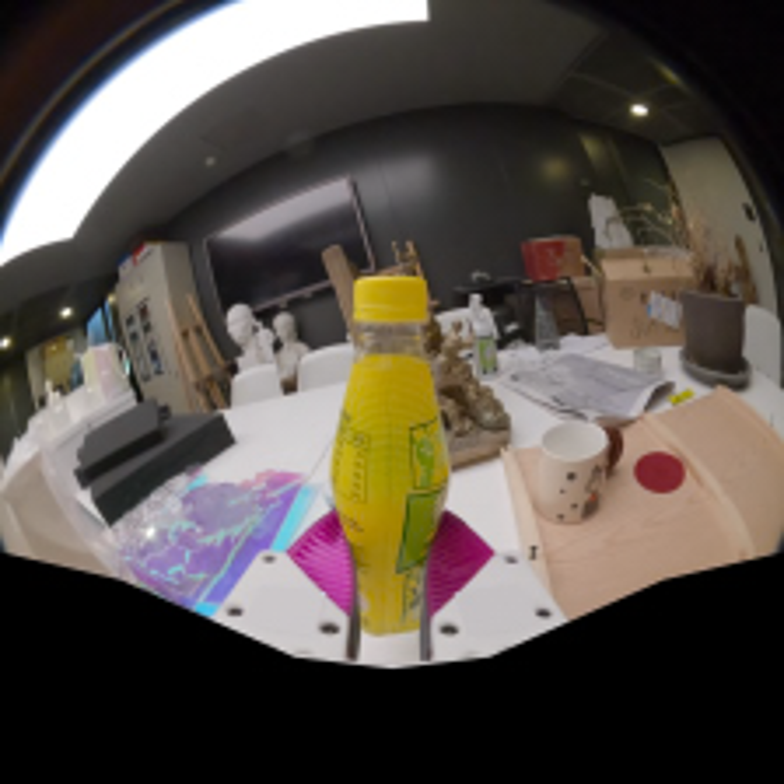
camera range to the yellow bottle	4 in
